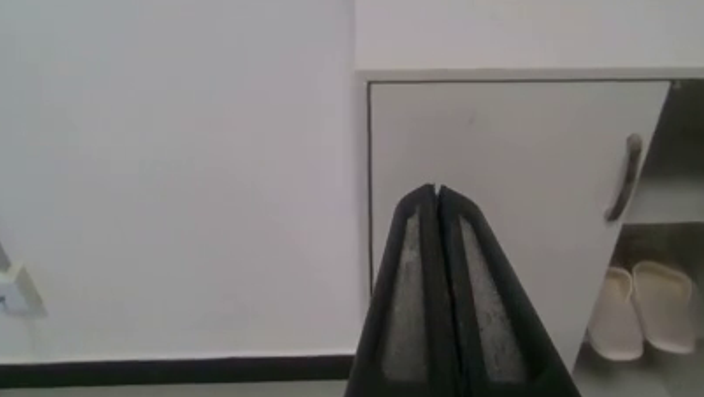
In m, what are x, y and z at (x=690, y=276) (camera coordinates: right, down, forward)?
(0.479, 0.110, 0.782)

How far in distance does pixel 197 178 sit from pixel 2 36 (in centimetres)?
26.7

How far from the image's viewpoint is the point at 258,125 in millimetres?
751

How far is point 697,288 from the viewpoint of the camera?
0.769 metres

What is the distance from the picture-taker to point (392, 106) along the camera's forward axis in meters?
0.423

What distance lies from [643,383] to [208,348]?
0.728m

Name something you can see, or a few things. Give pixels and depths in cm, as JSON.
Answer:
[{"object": "white cabinet", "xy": [601, 21], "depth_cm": 48.3}]

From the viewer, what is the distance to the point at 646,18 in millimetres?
491

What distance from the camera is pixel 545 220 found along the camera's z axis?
1.632ft

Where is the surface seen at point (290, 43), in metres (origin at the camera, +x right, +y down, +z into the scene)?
(-0.070, -0.179, 0.686)

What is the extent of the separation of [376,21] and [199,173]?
39.8 cm

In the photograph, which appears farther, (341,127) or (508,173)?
(341,127)

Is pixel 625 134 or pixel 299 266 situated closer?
pixel 625 134

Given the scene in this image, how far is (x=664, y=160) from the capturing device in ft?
2.209

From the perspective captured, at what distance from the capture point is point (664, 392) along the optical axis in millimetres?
861

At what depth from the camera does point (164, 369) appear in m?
1.037

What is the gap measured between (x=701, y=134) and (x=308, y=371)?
73.6 centimetres

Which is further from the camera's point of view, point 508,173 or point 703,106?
point 703,106
